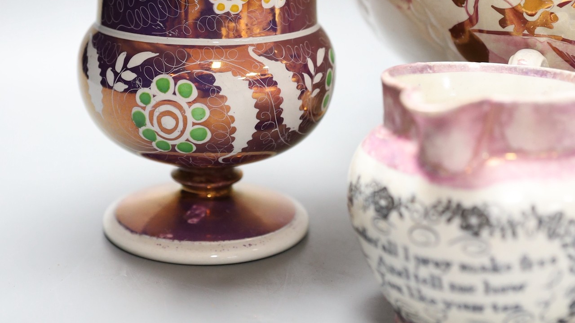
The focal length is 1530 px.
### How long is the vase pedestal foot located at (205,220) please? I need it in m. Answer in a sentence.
The longest side of the vase pedestal foot located at (205,220) is approximately 0.086 m.

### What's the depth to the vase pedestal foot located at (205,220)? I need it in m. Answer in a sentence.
From the look of it, the vase pedestal foot located at (205,220) is 0.649 m from the camera.

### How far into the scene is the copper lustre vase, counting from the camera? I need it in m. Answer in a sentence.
Along the camera's viewing axis, the copper lustre vase is 0.603 m out.

